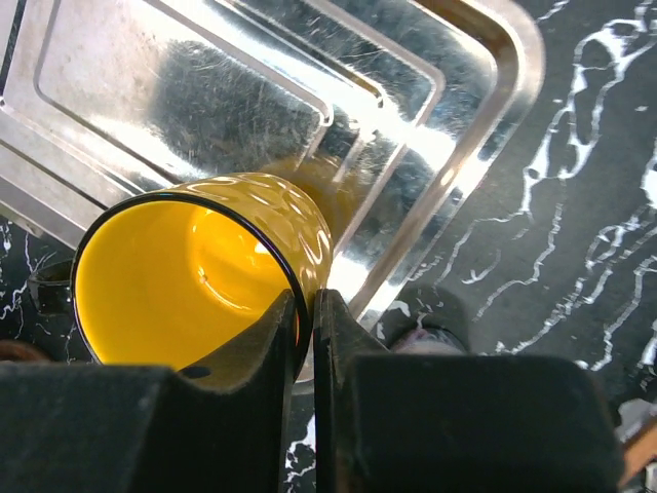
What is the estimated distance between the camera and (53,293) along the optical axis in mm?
286

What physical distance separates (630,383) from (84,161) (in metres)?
0.367

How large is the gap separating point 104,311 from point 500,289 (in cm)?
20.4

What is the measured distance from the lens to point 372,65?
21.5 cm

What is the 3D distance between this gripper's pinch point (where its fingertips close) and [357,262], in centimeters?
10.1

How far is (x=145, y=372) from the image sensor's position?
3.3 centimetres

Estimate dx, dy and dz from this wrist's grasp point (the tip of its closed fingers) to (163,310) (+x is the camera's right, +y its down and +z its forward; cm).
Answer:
(-6.5, 1.0, 2.7)

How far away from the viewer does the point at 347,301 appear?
254 millimetres

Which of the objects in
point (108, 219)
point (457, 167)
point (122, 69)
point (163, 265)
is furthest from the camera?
point (122, 69)

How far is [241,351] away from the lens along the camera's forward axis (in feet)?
0.278

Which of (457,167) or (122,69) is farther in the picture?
(122,69)

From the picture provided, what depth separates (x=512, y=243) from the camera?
8.99 inches

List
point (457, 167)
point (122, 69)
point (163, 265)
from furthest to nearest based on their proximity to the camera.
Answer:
point (122, 69)
point (457, 167)
point (163, 265)

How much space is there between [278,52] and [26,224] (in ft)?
0.681

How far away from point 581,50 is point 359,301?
176mm

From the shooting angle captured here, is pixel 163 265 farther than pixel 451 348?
No

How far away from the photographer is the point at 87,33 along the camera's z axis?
0.238 m

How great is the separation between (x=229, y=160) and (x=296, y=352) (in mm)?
151

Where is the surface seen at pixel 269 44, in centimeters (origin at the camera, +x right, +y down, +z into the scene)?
(-3.3, -11.4, 22.2)

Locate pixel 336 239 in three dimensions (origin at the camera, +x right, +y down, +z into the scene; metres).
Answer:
(0.004, -0.006, 0.245)

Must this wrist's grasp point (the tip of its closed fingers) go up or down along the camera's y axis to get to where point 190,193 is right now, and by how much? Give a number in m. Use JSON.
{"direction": "up", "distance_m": 0.035}

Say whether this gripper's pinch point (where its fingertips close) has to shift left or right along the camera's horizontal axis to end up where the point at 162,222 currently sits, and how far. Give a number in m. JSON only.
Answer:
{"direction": "left", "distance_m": 0.061}

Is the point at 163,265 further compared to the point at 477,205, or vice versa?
the point at 477,205

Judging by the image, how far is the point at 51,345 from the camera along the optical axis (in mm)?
312

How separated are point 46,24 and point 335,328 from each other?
0.271m

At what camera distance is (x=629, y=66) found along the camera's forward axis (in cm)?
19.5

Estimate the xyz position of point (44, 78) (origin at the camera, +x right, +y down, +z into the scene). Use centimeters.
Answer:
(-17.9, -10.8, 25.1)
